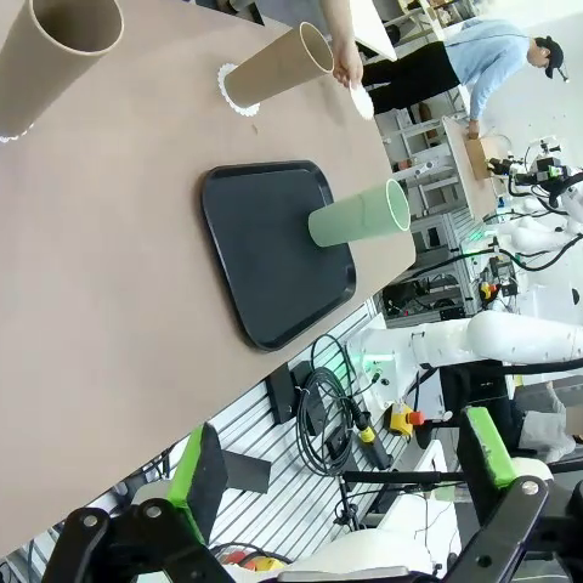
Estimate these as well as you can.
Input: Would the mint cup make it through a 0.045 meters-wide passage? Write 1 for yes and 0 for no.
Output: 0
Input: What's the range from the camera to the white coaster seen at (x=249, y=112)? Give it in metres. Round it.
Output: 0.67 meters
Input: how long the mint cup is? Give it in metres. Round it.
Output: 0.17 meters
